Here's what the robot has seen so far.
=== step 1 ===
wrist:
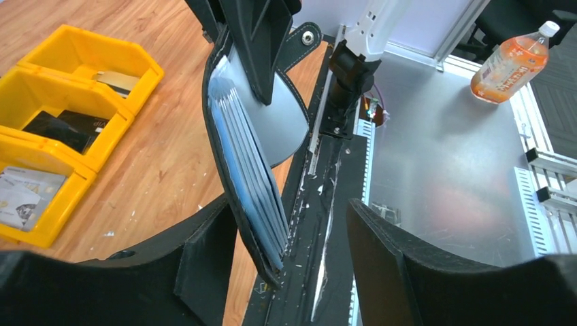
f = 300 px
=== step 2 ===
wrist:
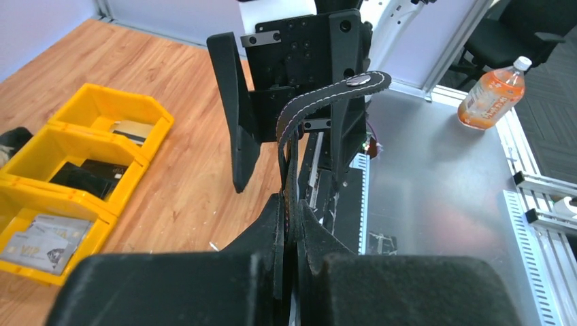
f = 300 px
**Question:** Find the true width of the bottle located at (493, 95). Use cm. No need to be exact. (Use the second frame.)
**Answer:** Somewhere near 11 centimetres.

